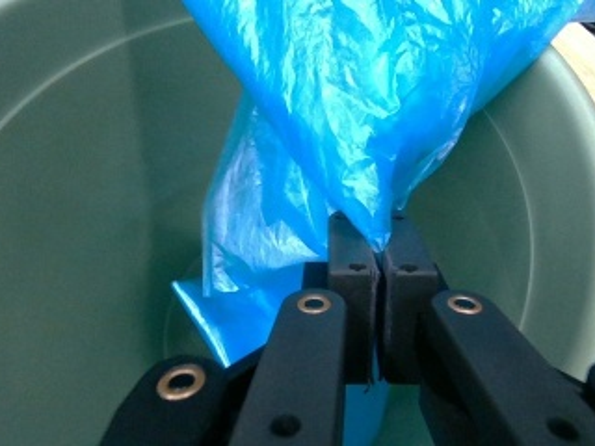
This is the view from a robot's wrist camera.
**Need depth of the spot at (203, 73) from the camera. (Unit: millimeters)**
203 mm

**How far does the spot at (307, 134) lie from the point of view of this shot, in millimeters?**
94 mm

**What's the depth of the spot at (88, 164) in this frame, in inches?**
7.6 in

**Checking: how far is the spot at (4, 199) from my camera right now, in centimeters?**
16.2 cm

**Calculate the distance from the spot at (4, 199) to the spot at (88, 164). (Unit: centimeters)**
3.9 cm

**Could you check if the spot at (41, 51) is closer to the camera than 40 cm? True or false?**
true

